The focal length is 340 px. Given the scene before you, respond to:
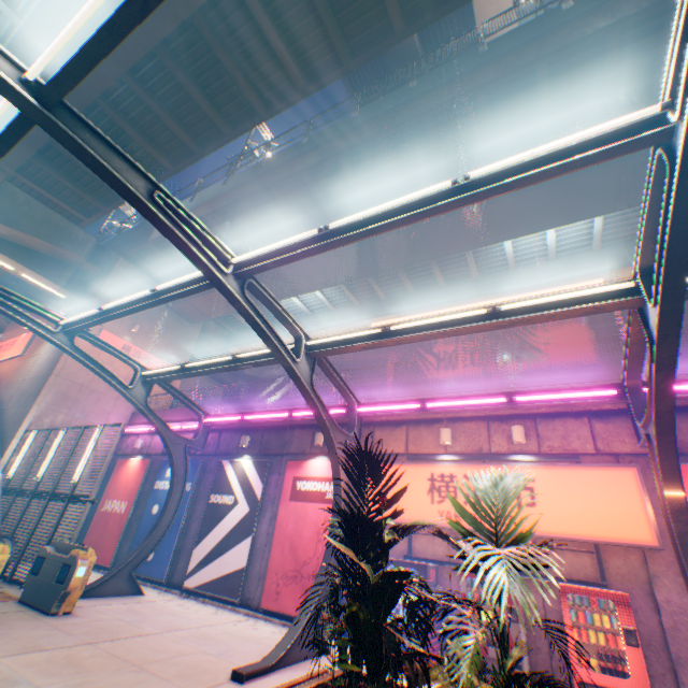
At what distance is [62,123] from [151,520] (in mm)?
14691

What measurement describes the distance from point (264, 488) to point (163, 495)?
17.6 ft

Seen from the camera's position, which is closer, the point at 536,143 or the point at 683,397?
the point at 683,397

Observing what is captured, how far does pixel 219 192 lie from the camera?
17.5 meters

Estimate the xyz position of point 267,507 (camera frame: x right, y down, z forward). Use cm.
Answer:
(-270, 576, 1209)

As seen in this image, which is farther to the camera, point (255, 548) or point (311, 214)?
point (311, 214)

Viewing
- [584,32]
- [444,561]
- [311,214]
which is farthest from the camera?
[311,214]

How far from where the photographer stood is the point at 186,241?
616cm

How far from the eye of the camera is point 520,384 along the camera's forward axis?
32.9ft

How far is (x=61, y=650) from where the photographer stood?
6133 millimetres

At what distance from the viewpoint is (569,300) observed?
6.49m

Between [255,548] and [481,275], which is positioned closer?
[255,548]

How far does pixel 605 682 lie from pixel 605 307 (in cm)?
648

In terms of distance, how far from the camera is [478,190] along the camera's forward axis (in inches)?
193

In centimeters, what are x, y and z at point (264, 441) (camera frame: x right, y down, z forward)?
(-312, 384, 1356)

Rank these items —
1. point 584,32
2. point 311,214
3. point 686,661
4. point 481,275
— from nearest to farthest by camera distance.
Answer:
1. point 686,661
2. point 584,32
3. point 311,214
4. point 481,275

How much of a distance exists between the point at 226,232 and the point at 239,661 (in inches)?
679

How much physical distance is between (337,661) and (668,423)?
666 centimetres

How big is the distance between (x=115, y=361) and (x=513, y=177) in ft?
67.9

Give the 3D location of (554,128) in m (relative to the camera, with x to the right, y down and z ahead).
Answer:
(7.36, -7.54, 12.04)

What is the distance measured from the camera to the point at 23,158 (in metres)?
13.6

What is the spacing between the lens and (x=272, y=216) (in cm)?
1695

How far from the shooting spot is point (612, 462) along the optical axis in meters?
8.17
